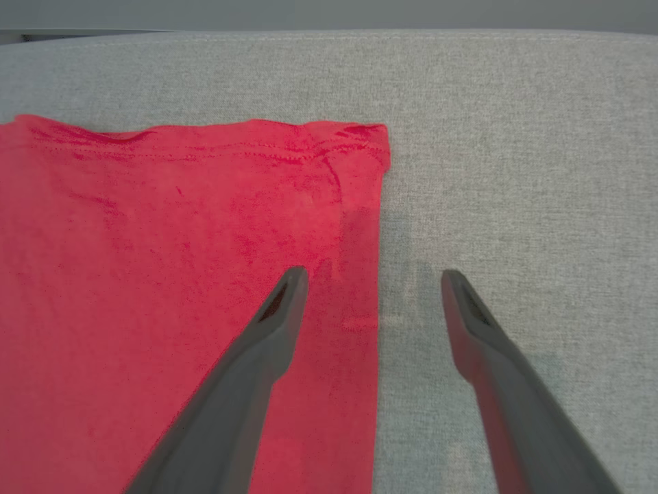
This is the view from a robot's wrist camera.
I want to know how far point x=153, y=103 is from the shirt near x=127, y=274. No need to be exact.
Best guess: 8 centimeters.
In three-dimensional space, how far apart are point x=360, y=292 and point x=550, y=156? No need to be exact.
10 centimeters or so.
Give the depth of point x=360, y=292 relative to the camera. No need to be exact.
Estimated at 14 centimeters.
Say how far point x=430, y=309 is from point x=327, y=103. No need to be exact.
approx 10 centimeters
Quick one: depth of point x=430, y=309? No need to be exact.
Looks like 14 centimeters.
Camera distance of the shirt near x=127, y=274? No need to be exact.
About 16 centimeters.
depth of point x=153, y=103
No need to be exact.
Maybe 17 centimeters.
